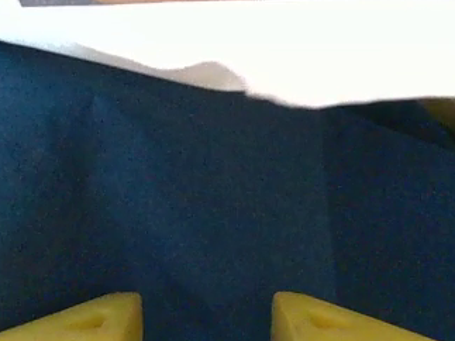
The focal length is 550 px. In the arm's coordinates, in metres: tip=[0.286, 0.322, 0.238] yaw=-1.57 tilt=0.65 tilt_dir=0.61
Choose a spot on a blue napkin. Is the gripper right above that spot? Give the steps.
Blue napkin: at (172, 188)
Spot straight below the gripper: (237, 299)
Gap right in the image ≈ -0.008 m
Gap up in the image ≈ 0.022 m
Image right, in the arm's axes = (cos(yaw), sin(yaw)) = (cos(-1.57), sin(-1.57)) = (0.001, -1.000)
Image up, in the arm's axes = (-sin(yaw), cos(yaw)) = (1.000, 0.001)
Move = gap right * image right + gap up * image up = -0.008 * (0.001, -1.000) + 0.022 * (1.000, 0.001) = (0.022, 0.008) m
New position = tip + move = (0.286, 0.322) + (0.022, 0.008) = (0.308, 0.330) m
Length of the move = sqrt(0.022^2 + 0.008^2) = 0.023 m
Lined up (within 0.02 m)? 0.023 >= 0.02, so no
